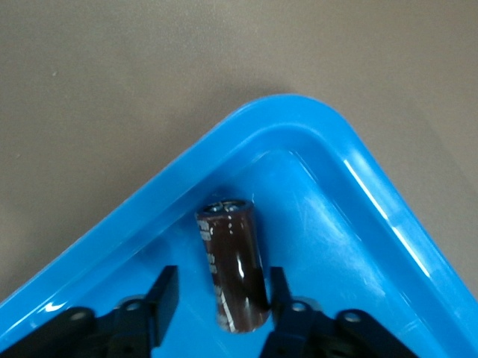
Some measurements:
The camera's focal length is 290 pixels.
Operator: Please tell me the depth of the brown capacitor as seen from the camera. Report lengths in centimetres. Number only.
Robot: 13.3
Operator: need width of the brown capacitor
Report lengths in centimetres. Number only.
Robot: 2.3
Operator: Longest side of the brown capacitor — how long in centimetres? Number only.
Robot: 6.4
